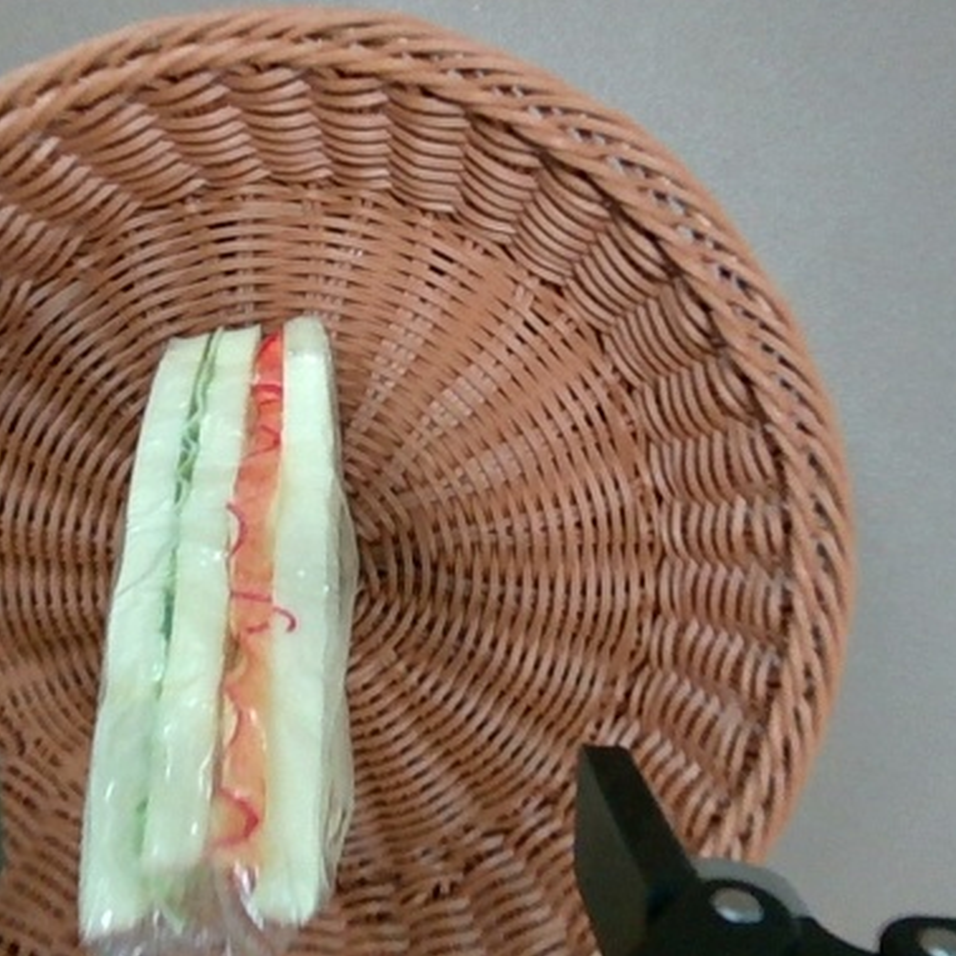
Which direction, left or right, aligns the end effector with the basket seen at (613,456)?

right

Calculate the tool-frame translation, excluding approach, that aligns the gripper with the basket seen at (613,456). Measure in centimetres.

right by 8.5 centimetres, then up by 2.8 centimetres

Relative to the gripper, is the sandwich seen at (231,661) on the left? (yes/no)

yes

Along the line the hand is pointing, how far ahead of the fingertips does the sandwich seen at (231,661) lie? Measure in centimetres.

around 4.9 centimetres

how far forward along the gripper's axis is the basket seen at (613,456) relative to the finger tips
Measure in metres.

around 0.131 metres

